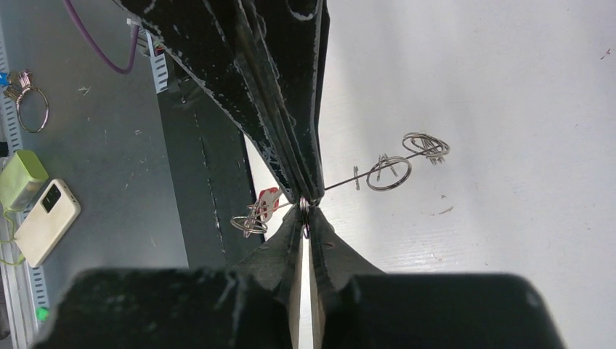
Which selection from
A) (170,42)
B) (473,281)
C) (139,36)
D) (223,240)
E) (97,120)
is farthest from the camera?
(97,120)

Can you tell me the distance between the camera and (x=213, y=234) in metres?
0.455

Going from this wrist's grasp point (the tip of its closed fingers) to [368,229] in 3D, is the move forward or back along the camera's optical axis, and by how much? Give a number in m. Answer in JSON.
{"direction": "forward", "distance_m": 0.235}

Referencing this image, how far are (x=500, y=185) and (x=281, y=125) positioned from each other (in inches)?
12.63

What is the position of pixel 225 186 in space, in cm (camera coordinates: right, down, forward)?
(-11.8, 1.3, 44.7)

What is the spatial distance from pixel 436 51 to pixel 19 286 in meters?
0.824

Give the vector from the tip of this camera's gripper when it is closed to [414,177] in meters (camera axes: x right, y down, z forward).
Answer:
(0.126, -0.017, 0.218)

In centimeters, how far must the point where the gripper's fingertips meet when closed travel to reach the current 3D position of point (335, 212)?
25.2

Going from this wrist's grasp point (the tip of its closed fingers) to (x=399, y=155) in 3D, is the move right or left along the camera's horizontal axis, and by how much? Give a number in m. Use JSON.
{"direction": "right", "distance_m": 0.110}

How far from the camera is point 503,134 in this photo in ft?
1.105

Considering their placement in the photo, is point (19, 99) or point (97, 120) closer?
point (97, 120)

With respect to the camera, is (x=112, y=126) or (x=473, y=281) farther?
(x=112, y=126)

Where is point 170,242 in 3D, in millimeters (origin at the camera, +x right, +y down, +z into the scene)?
(-213, 100, 481)

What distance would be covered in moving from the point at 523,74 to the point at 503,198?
13.4cm

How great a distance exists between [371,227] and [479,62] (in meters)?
0.222

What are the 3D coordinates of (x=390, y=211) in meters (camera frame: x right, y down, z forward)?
(0.099, 0.041, 0.376)

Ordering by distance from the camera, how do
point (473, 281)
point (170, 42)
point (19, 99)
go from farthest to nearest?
point (19, 99) > point (170, 42) > point (473, 281)

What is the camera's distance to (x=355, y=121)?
1.273 feet

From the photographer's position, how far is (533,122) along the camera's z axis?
0.328 meters

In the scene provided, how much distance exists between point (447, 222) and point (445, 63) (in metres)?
0.180

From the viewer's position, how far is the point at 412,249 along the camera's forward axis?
0.369m

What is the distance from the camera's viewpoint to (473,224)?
0.348 m

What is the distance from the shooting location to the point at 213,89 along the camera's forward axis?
92 millimetres

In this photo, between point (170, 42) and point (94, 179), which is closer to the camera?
point (170, 42)

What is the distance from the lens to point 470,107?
0.347 metres

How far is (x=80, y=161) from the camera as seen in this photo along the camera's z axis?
0.542m

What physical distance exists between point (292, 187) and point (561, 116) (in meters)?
0.337
